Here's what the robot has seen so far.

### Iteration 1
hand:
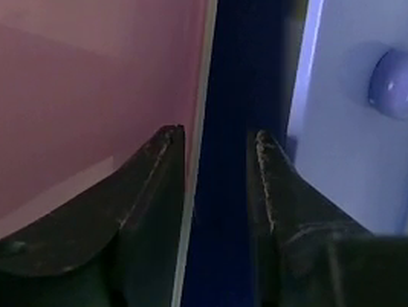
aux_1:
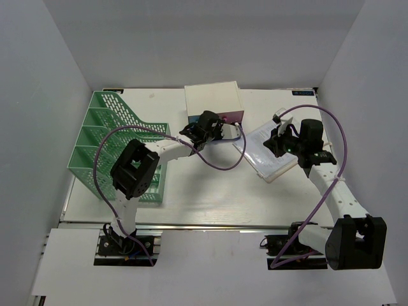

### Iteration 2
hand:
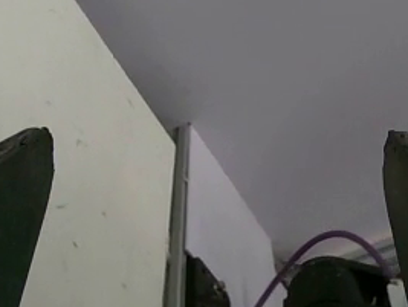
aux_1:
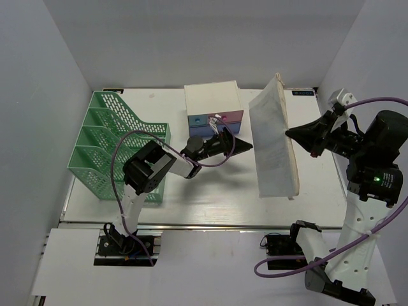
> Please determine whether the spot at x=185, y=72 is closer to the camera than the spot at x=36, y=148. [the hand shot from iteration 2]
nope
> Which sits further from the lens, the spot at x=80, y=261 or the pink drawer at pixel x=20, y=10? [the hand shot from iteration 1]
the pink drawer at pixel x=20, y=10
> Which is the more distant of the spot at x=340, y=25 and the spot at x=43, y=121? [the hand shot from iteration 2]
the spot at x=340, y=25
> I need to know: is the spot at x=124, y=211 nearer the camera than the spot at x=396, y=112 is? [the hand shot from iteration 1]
yep
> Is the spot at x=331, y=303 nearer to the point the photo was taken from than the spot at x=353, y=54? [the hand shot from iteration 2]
yep
